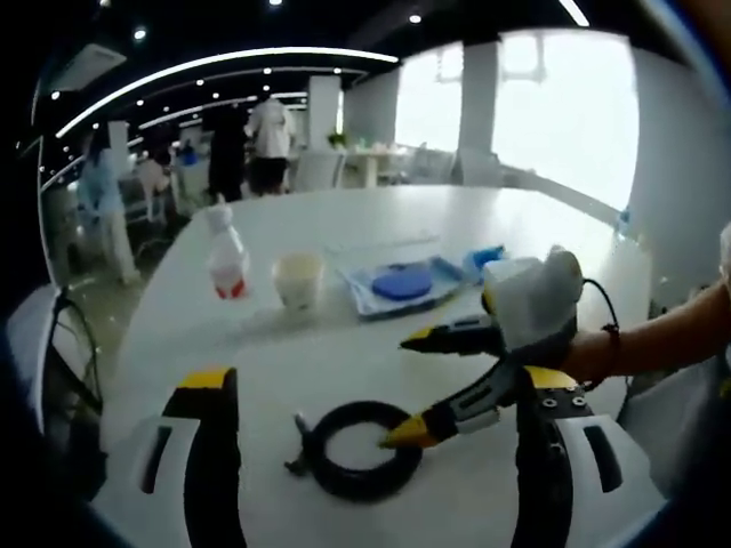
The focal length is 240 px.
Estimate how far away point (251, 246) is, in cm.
53.4
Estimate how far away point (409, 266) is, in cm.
46.3
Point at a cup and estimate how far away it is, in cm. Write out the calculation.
Location: (298, 273)
Edge pixels: (274, 283), (321, 283)
Apparent span = 321 - 274 = 47 px
True span ≈ 6.0 cm
Distance from the camera = focal length * true span / apparent span = 240 * 6.0 / 47 = 30.6 cm
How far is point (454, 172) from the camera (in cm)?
242.0
